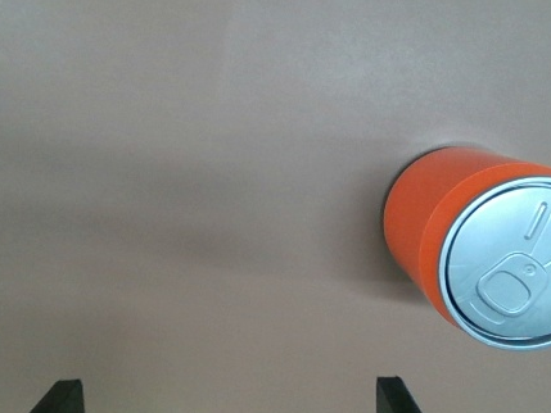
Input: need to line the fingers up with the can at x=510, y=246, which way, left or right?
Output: Right, no doubt.
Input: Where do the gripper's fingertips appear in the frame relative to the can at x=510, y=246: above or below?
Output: In the frame, the gripper's fingertips are below the can at x=510, y=246.
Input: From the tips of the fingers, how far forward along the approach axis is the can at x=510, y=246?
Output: Roughly 28.2 centimetres.
